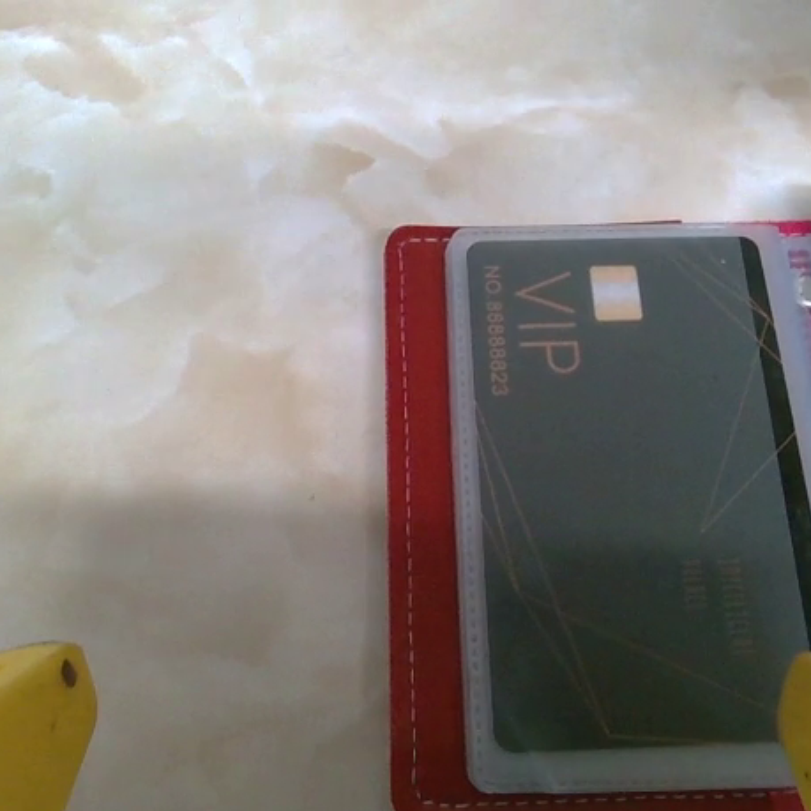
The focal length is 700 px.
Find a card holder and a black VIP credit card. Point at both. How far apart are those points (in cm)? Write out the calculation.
Card holder: at (444, 785), depth ≈ 10.4 cm
Black VIP credit card: at (656, 596), depth ≈ 10.8 cm
Gap across the image ≈ 4.3 cm
Depth gap = 10.8 − 10.4 = 0.4 cm
Total distance = √(gap across the image² + depth gap²) = √(4.3² + 0.4²) = 4.3 cm
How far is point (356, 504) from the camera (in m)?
0.125
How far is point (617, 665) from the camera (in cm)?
10.5
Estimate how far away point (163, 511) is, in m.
0.126
